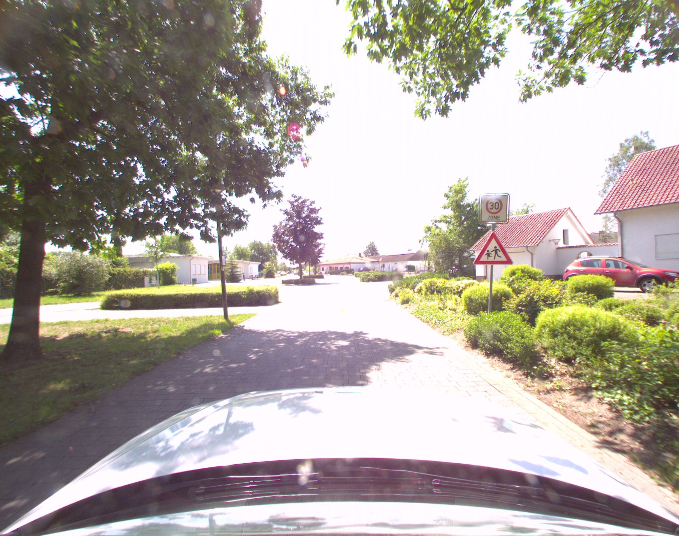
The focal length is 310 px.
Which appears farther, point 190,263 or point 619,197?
point 190,263

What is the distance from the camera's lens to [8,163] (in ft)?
10.9

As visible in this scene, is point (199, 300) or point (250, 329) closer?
point (250, 329)

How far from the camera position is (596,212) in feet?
61.5

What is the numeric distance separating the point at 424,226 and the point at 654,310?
21855mm

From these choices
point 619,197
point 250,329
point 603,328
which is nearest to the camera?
point 603,328

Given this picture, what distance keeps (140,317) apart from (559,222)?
2489cm

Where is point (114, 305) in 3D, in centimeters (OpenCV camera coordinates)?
(-899, 149, 1229)

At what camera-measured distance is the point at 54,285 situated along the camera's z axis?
1984 centimetres

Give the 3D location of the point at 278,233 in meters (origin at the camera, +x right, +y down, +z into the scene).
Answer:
(-6.97, -3.86, 35.23)

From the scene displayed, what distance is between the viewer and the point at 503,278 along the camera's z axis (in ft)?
34.2

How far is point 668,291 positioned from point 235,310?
13406 millimetres

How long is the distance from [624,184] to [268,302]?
22774 millimetres

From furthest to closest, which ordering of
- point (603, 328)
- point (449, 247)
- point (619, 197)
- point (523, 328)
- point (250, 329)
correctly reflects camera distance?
point (449, 247) > point (619, 197) > point (250, 329) > point (523, 328) > point (603, 328)

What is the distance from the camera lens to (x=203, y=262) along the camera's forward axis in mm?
43615

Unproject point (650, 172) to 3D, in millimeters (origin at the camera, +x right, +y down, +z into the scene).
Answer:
(19041, -5755, 19322)

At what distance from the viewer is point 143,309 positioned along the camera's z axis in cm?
1255

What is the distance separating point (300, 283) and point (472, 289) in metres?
27.0

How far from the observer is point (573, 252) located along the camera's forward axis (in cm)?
2058

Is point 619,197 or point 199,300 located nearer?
point 199,300

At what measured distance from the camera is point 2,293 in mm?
16652

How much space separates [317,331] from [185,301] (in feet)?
26.7

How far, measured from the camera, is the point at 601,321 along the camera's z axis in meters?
4.55
